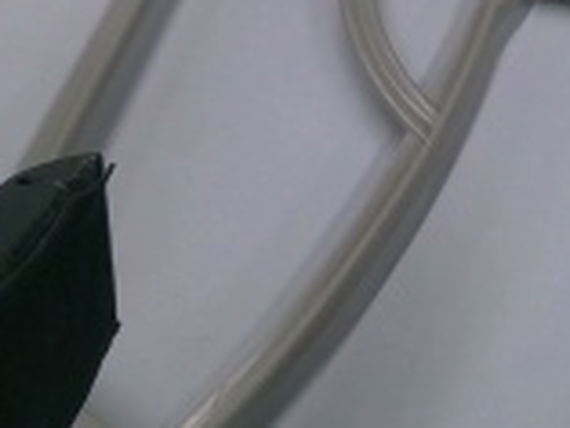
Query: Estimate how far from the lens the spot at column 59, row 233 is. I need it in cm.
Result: about 8.3 cm
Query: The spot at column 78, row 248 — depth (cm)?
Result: about 8.7 cm
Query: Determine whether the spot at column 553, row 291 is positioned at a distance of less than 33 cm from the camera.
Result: yes
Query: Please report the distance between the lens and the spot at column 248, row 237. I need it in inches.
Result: about 7.3 in
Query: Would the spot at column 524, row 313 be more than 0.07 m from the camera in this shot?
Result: yes
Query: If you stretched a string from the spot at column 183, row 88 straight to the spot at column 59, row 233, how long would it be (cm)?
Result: about 12.9 cm
